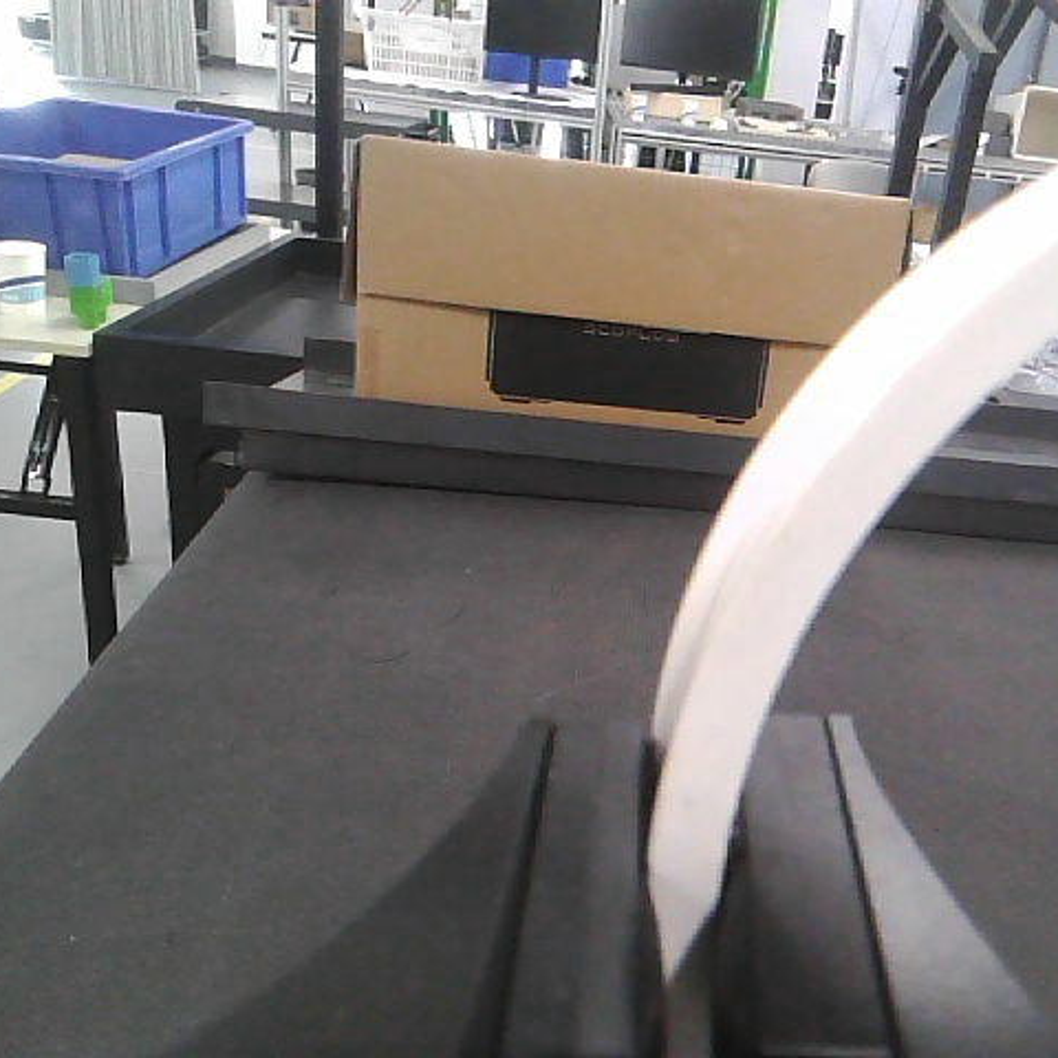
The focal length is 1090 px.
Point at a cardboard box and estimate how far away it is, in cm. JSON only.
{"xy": [624, 300], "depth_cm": 89.1}
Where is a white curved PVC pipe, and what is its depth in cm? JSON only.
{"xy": [869, 419], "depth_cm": 8.4}
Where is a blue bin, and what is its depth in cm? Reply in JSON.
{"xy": [113, 175], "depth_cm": 129.3}
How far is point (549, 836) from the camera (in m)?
0.085
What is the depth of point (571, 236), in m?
0.869
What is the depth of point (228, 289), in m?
1.407
